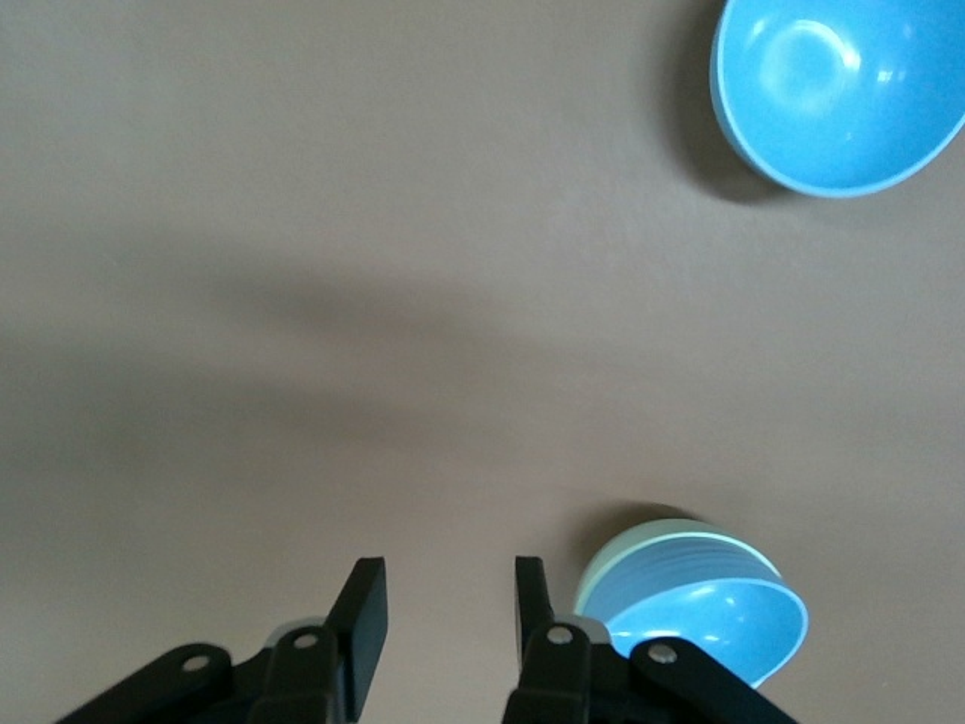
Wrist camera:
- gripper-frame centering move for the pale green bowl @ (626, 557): 9.2 centimetres to the right, 6.4 centimetres down
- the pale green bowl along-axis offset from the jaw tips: 17.4 centimetres
